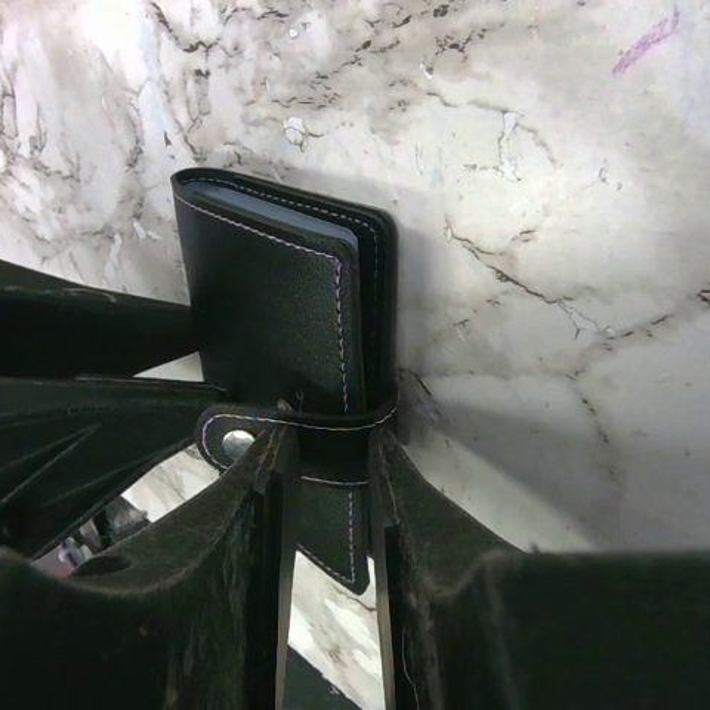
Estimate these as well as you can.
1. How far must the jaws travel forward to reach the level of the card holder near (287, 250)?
approx. 2.9 cm
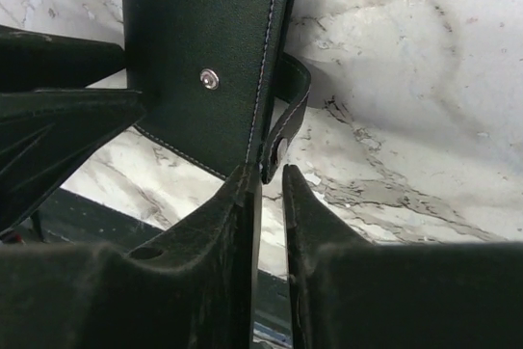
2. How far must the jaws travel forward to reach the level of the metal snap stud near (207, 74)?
approx. 4.0 cm
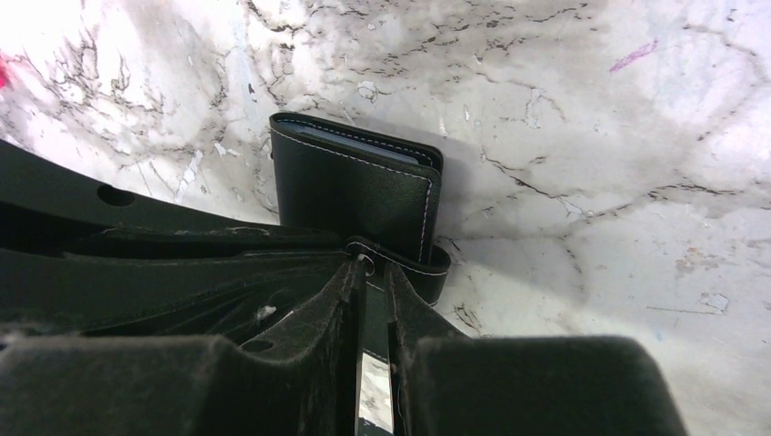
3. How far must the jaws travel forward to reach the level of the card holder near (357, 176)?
approx. 2.3 cm
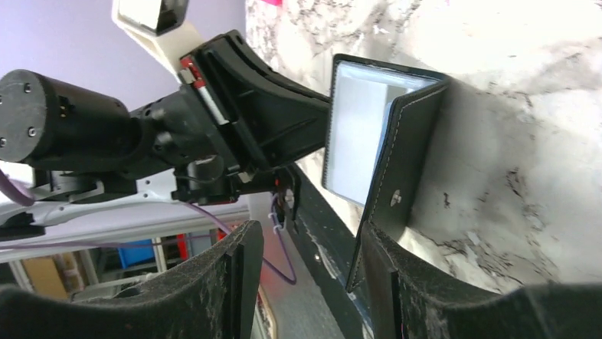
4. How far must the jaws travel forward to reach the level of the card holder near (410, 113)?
approx. 4.6 cm
